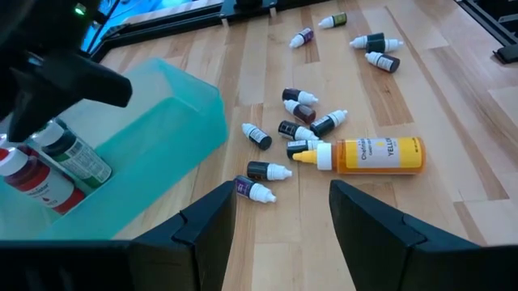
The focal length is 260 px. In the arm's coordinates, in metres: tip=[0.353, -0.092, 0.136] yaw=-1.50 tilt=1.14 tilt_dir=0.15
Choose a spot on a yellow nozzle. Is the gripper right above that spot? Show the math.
Yellow nozzle: pixel (306, 157)
Going straight down, the gripper lands: below the picture
Offset right in the picture: about 0.017 m
Offset up in the picture: about 0.122 m
Picture right, in the arm's axes = (cos(yaw), sin(yaw)) = (cos(-1.50), sin(-1.50)) = (0.071, -0.997)
Picture up, in the arm's axes = (-sin(yaw), cos(yaw)) = (0.997, 0.071)
Move = offset right * picture right + offset up * picture up = 0.017 * (0.071, -0.997) + 0.122 * (0.997, 0.071) = (0.123, -0.008) m
Target = tip + move = (0.353, -0.092) + (0.123, -0.008) = (0.476, -0.100) m
Length of the move = sqrt(0.123^2 + (-0.008)^2) = 0.123 m
Lined up (within 0.02 m)? 0.123 >= 0.02, so no
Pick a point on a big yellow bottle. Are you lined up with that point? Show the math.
Big yellow bottle: pixel (362, 156)
Going straight down, the gripper lands: below the picture
Offset right in the picture: about 0.066 m
Offset up in the picture: about 0.103 m
Picture right, in the arm's axes = (cos(yaw), sin(yaw)) = (cos(-1.50), sin(-1.50)) = (0.071, -0.997)
Picture up, in the arm's axes = (-sin(yaw), cos(yaw)) = (0.997, 0.071)
Move = offset right * picture right + offset up * picture up = 0.066 * (0.071, -0.997) + 0.103 * (0.997, 0.071) = (0.107, -0.058) m
Target = tip + move = (0.353, -0.092) + (0.107, -0.058) = (0.460, -0.150) m
Length of the move = sqrt(0.107^2 + (-0.058)^2) = 0.122 m
Lined up (within 0.02 m)? 0.122 >= 0.02, so no
